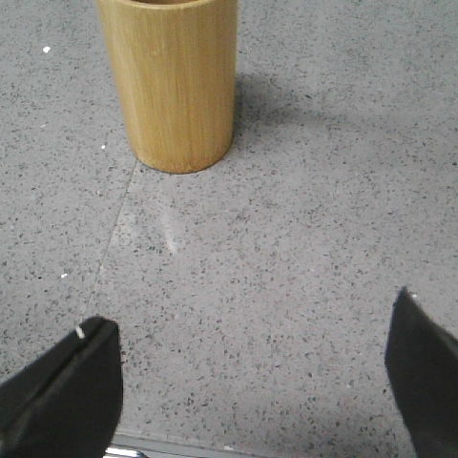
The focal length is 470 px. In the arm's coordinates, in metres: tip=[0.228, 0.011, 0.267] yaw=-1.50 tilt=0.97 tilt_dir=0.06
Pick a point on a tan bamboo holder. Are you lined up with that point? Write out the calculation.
Tan bamboo holder: pixel (172, 48)
Going straight down, the gripper lands at: (250, 455)
Error right in the image ≈ -0.040 m
Error up in the image ≈ 0.181 m
Image right, in the arm's axes = (cos(yaw), sin(yaw)) = (cos(-1.50), sin(-1.50)) = (0.071, -0.997)
Image up, in the arm's axes = (-sin(yaw), cos(yaw)) = (0.997, 0.071)
Move = error right × image right + error up × image up = -0.040 × (0.071, -0.997) + 0.181 × (0.997, 0.071) = (0.178, 0.053) m
Goal = tip + move = (0.228, 0.011) + (0.178, 0.053) = (0.406, 0.064) m
Length of the move = √(0.178² + 0.053²) = 0.186 m
Lined up (within 0.02 m)? 0.186 ≥ 0.02, so no
